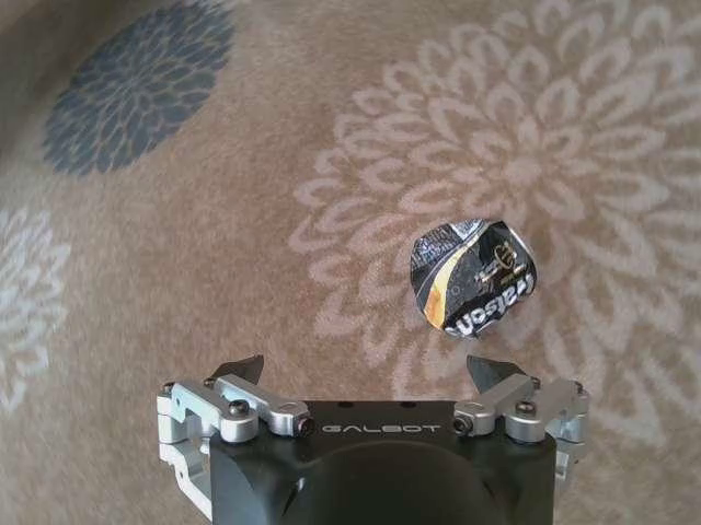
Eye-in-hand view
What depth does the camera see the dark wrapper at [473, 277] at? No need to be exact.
32cm
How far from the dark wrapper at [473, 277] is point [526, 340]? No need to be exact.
6cm
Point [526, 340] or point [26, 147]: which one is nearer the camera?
Point [526, 340]
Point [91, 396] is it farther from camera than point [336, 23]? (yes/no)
No
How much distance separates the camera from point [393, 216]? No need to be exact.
41cm
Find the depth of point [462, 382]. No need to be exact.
33cm
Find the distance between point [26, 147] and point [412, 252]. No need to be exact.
73cm
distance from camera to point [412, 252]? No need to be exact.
35cm
